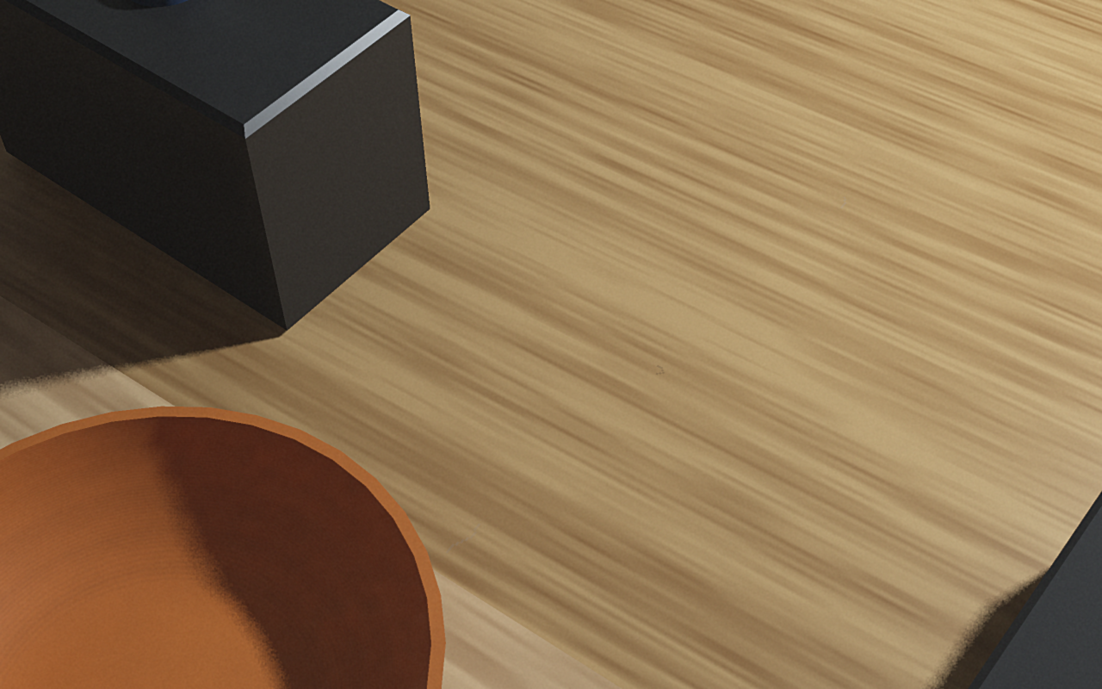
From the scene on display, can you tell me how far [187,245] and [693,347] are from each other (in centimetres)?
14.1

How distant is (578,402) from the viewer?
40.8 cm

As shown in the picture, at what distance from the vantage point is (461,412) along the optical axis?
1.333 ft

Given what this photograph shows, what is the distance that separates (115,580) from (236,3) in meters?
0.149

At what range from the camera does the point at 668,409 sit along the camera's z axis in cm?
40.6

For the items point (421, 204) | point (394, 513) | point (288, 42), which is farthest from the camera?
point (421, 204)

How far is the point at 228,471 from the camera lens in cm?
37.0

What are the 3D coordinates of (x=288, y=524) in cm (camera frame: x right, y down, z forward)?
(-6.1, 4.2, 36.6)

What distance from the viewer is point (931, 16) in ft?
1.674

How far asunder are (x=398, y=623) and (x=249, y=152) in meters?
0.118

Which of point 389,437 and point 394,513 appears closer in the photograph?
point 394,513

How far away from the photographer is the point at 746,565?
375 millimetres

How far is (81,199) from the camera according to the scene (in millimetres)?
458

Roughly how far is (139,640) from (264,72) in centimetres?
13.9

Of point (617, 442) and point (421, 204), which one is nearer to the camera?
point (617, 442)

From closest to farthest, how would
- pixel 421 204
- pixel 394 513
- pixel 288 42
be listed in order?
1. pixel 394 513
2. pixel 288 42
3. pixel 421 204

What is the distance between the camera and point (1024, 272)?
43.6 centimetres

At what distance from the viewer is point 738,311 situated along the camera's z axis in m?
0.428

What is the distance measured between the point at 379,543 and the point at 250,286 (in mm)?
101

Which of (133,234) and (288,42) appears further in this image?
(133,234)

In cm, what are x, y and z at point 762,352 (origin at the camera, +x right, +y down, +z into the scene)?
(5.7, 0.2, 41.8)

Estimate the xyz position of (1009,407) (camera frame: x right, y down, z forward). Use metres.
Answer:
(0.119, 0.016, 0.404)

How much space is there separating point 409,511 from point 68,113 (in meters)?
0.147
